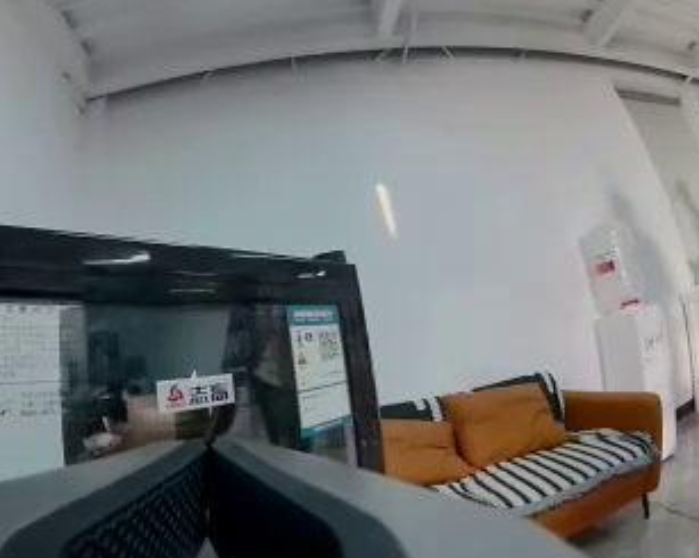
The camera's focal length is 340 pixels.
the point at column 231, row 124 range from camera - 5.9ft
the point at column 390, row 121–the point at column 14, row 10 distance - 6.9ft
measured depth of the point at column 401, row 329 - 5.8ft
direct distance the point at column 483, row 331–the point at column 233, row 183 - 5.0ft
lens-to-point at column 233, row 183 distance - 5.7ft
range the point at column 401, row 329 to the point at column 231, row 124 - 4.8ft
